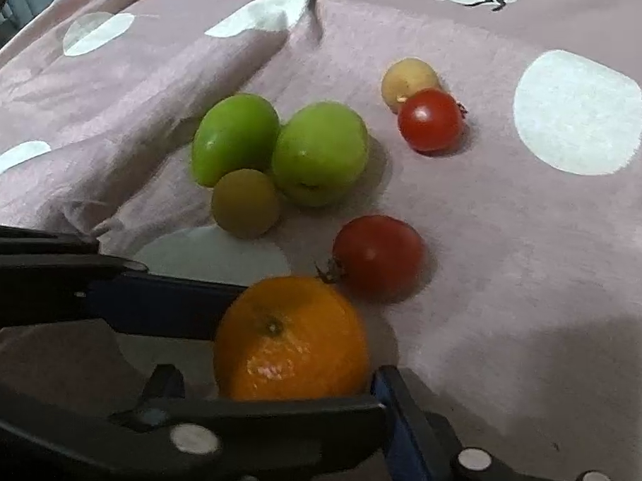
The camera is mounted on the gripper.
Question: If the orange seen at [289, 341] and the red tomato seen at [430, 118] were packed in a box in reverse order from how the photo shows them, which side would the red tomato seen at [430, 118] be on, left or right?
Answer: left

Question: If a laser pointer held at the red tomato seen at [430, 118] put its dot on the yellow-green fruit seen at [246, 201], in which direction across the image was it shining, right or left?
Answer: left

Question: With only the camera's flash as light, would the orange seen at [289, 341] receive less flash light than the red tomato seen at [430, 118]?
Answer: no

Question: Suppose a sound pulse were emitted from the camera. Which would it hit later, the yellow-green fruit seen at [246, 201] or the orange seen at [289, 341]?
Answer: the yellow-green fruit

